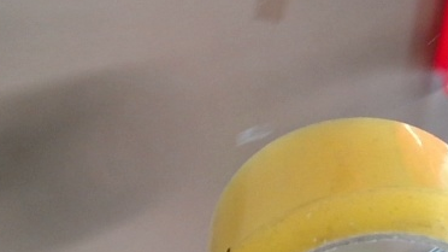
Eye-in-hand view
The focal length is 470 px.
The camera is 29 centimetres above the table.
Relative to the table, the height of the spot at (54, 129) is 0 centimetres.
